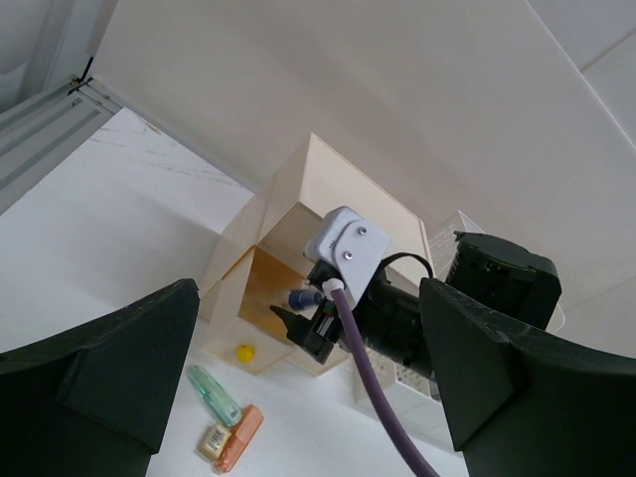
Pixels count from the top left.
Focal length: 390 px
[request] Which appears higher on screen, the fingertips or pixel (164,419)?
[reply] The fingertips.
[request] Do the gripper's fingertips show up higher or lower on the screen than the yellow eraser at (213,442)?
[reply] Higher.
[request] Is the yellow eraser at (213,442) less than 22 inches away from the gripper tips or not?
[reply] Yes.
